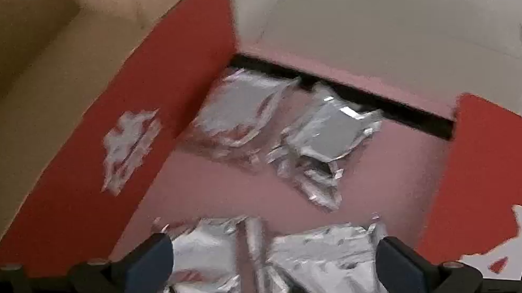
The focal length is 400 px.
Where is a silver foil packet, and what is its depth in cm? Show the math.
Location: (315, 147)
Edges: (287, 126), (349, 158)
Size in the image = sqrt((349 - 287)^2 + (158 - 126)^2) = 70 px
Real size ≈ 5.4 cm
Distance = focal length * real size / size in the image = 400 * 5.4 / 70 = 30.9 cm
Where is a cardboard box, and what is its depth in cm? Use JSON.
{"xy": [8, 128], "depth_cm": 34.9}
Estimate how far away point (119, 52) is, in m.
0.392
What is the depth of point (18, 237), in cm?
17.8
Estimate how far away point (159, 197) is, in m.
0.305
